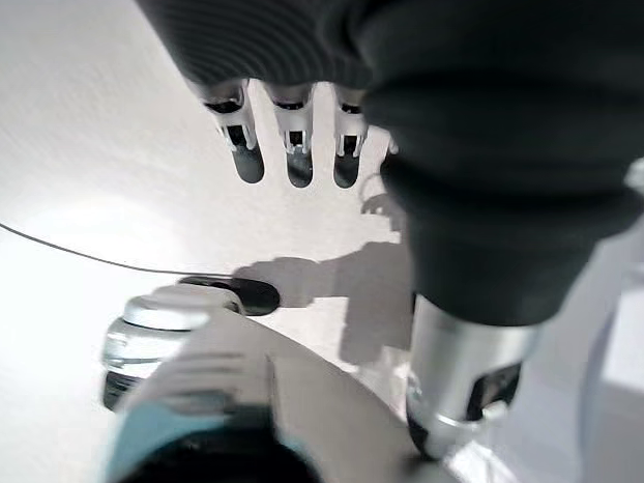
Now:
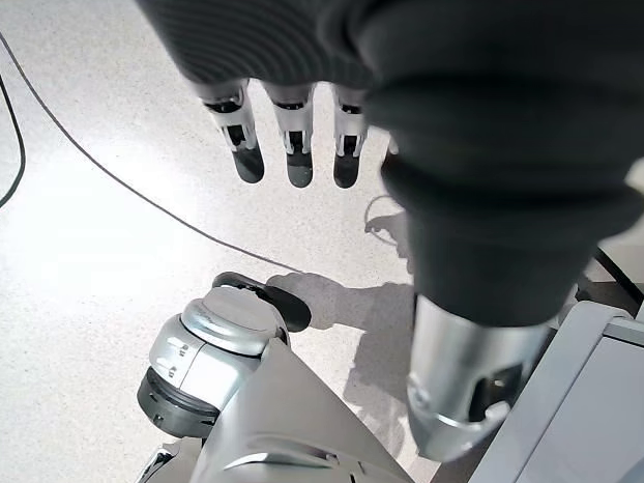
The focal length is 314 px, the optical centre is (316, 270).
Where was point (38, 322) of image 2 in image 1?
[13, 381]
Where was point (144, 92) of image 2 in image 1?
[40, 127]
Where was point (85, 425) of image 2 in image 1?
[93, 463]
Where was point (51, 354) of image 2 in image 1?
[36, 408]
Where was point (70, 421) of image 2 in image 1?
[77, 464]
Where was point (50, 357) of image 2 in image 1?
[36, 410]
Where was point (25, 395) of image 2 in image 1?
[24, 454]
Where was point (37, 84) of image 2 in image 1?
out of view
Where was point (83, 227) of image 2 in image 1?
[24, 276]
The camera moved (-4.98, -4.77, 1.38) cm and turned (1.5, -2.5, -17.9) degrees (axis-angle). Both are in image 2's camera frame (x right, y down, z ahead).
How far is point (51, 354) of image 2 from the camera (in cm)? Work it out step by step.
Same point in image 1: (36, 408)
Lens distortion: small
With the camera's turn undone = (36, 408) rotated by (-1.5, 2.5, 17.9) degrees = (29, 324)
Disparity in y = 324 - 354 = -30 px
Pixels from centre = 324 - 270 = 54 px
Depth = (focal length * move down - pixels from centre * move ahead) / disparity = (314 * (-4.77) - 54 * 1.38) / (-30) = (-1497.78 - 74.52) / (-30) = -1572.3 / (-30) = 52.4 cm
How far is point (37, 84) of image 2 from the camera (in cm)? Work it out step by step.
Same point in image 1: out of view, so can't triangulate
Estimated depth ≈ 51.9 cm
